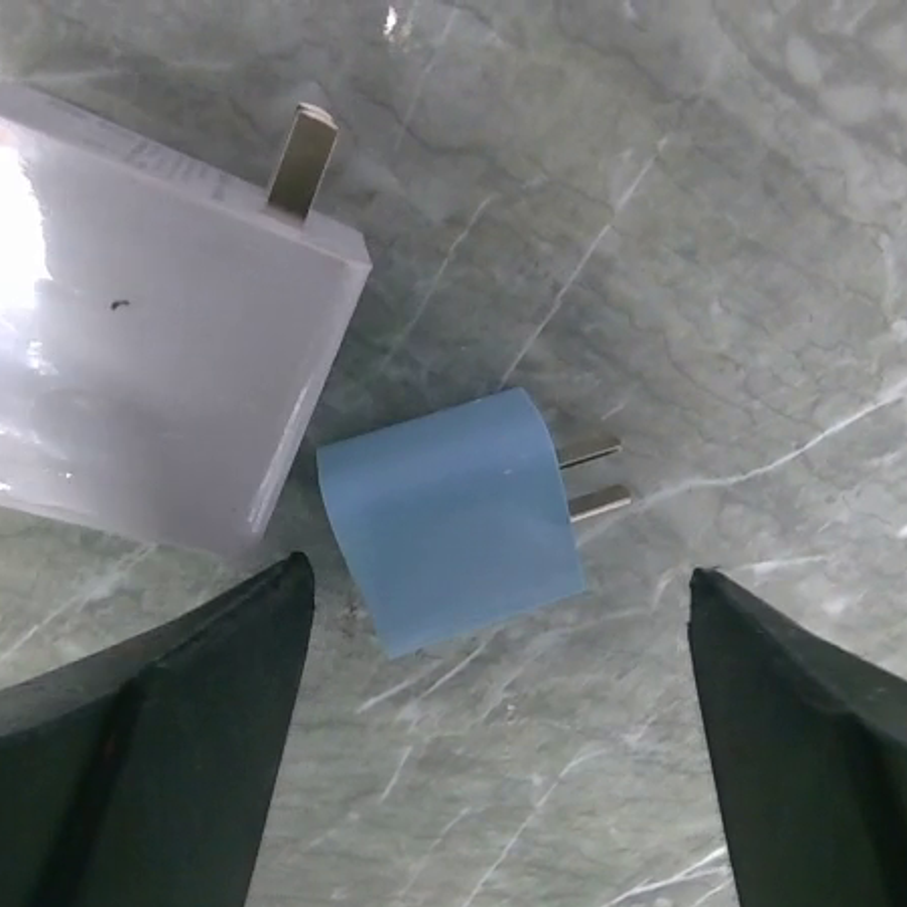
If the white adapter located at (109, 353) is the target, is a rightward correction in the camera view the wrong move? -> yes
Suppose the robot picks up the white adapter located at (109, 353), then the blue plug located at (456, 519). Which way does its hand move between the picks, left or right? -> right
